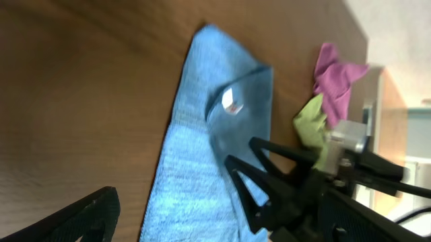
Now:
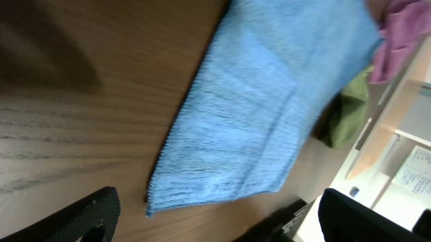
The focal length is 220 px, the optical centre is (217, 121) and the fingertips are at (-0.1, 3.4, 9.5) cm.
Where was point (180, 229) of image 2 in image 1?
out of view
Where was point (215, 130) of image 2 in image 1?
[184, 203]
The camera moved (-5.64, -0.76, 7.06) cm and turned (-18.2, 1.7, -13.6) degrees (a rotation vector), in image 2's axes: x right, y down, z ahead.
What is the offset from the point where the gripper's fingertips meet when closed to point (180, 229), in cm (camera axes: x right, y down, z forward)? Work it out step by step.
In image 1: out of view, so can't triangulate
Estimated depth ≈ 25.0 cm
Right of the camera ≈ -4.3 cm
Down from the camera ≈ 12.4 cm
Offset = (right, down, depth) − fingertips = (-4.3, 12.4, 25.0) − (-0.1, 3.4, 9.5) = (-4.2, 9.0, 15.5) cm
Between the fingers? no
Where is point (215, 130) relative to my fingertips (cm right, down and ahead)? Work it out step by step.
In image 1: (184, 203)
Lens distortion: small
With the camera's turn undone = (184, 203) rotated by (18.2, -1.7, 13.6) degrees = (170, 120)
Parallax in x = 170 − 215 = -45 px
Pixels from centre = 170 − 217 = -47 px
Depth = (focal length × move right − pixels from centre × move ahead) ÷ parallax = (220 × (-5.64) − (-47) × 7.06) ÷ (-45) = (-1240.8 − (-331.82)) ÷ (-45) = -908.98 ÷ (-45) = 20.2 cm
Right of the camera = (x − centre x) × depth ÷ focal length = (215 − 217) × 20.2 ÷ 220 = -0.2 cm
Down from the camera = (y − centre y) × depth ÷ focal length = (130 − 121) × 20.2 ÷ 220 = 0.8 cm
Offset = (right, down, depth) − fingertips = (-0.2, 0.8, 20.2) − (-0.1, 3.4, 9.5) = (-0.1, -2.6, 10.7) cm
Between the fingers? no
